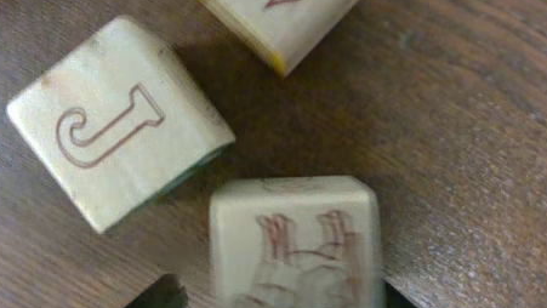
Q1. Tell me the distance between the camera and pixel x=445, y=197. I need it in m.
A1. roughly 0.104 m

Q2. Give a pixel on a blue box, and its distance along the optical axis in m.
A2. This image doesn't seem to have a blue box in it.

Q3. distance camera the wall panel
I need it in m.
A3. The camera can't see the wall panel from here.

Q4. The animal drawing and pixel x=4, y=149: which is further from the camera?
A4. pixel x=4, y=149

